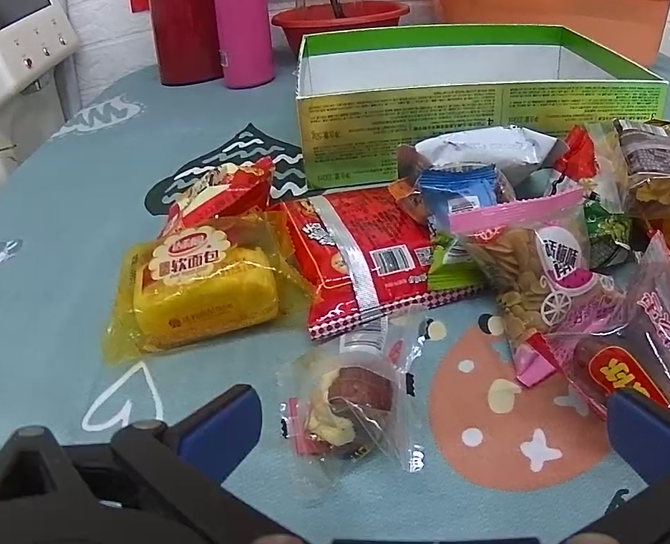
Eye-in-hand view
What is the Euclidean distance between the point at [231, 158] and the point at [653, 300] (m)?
roughly 0.348 m
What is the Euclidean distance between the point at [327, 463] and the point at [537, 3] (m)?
roughly 0.513 m
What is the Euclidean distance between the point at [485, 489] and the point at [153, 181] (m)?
roughly 0.350 m
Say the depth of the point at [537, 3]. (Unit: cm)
roughly 48.9 cm
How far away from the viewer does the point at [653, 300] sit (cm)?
roughly 17.2 cm
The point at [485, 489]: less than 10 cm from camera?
nope
